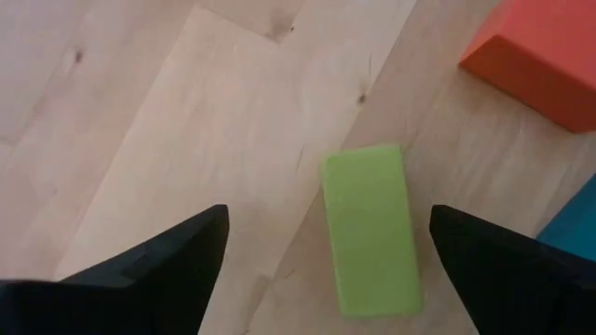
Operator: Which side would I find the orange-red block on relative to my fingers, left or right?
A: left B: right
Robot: B
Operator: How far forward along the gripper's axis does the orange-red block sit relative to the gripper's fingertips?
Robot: 0.8in
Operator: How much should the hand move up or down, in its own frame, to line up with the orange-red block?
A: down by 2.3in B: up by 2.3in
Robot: B
